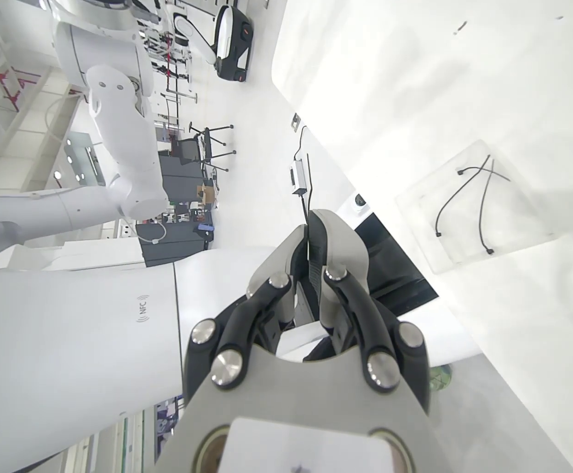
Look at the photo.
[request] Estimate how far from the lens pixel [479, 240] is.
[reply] 18.9 cm or so.
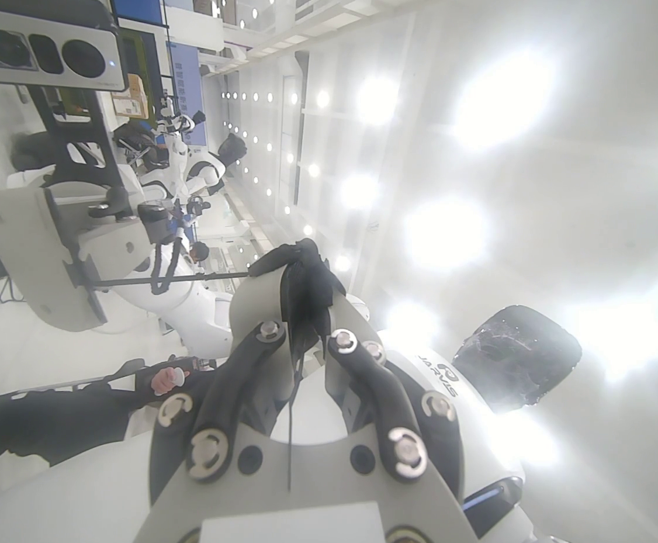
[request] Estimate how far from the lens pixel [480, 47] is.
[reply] 349.3 cm or so.
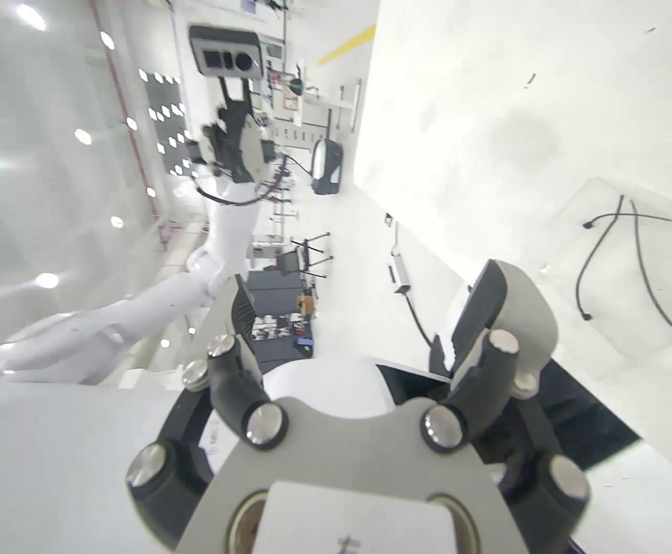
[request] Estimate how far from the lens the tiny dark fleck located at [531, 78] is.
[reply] 22.0 cm or so.
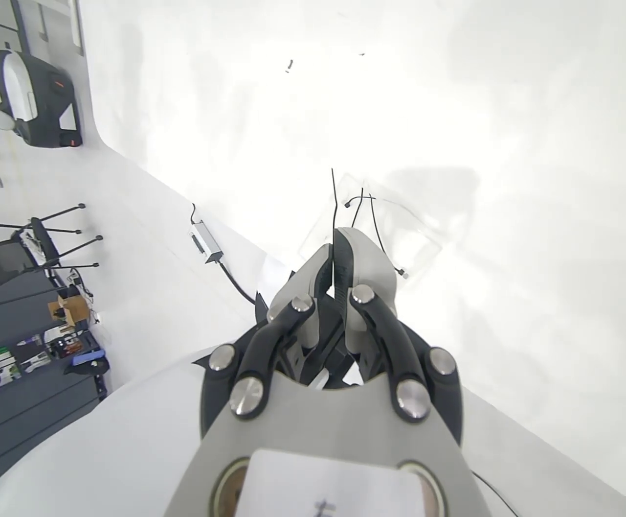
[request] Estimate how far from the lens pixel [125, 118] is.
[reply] 38.8 cm or so.
